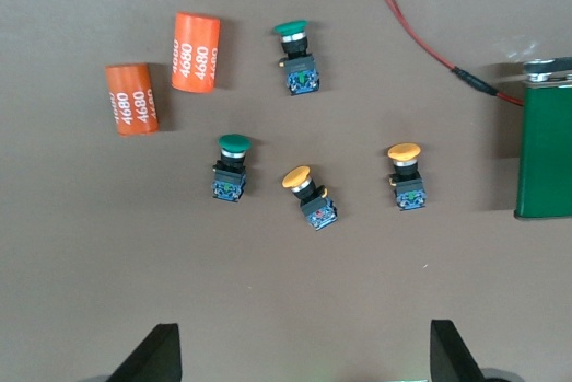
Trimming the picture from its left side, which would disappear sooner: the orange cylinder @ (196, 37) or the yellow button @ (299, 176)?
the orange cylinder
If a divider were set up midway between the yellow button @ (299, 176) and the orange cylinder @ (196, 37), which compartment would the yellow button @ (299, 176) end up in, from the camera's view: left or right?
right
